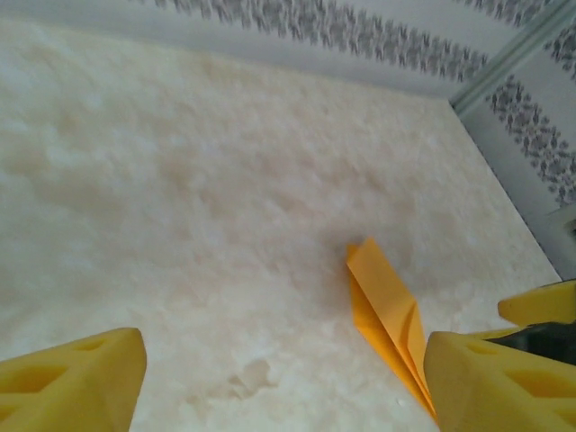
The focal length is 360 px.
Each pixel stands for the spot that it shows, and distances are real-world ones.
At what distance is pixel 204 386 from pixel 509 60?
2.694 ft

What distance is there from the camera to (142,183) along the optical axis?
13.88 inches

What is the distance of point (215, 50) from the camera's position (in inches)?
20.39

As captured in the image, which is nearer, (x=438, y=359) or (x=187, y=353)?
(x=438, y=359)

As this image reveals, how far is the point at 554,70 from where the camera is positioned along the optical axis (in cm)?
66.1

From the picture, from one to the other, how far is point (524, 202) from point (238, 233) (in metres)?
0.630

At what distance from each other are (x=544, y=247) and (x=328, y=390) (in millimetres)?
583

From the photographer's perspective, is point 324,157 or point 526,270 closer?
point 324,157

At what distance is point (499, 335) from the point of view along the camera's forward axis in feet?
0.692

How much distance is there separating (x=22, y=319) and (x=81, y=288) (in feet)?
0.138

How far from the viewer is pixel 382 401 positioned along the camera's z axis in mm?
344

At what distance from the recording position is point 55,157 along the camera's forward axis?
1.073 feet

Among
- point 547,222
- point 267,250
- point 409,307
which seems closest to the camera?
point 267,250

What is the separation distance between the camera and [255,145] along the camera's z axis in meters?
0.447

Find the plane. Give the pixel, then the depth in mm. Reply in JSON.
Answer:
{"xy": [386, 310], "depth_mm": 386}

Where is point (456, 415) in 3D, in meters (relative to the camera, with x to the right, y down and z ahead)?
(0.040, 0.045, 0.079)

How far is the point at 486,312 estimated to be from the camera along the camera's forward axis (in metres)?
0.475

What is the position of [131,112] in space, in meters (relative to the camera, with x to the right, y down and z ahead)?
(-0.167, -0.119, 0.391)
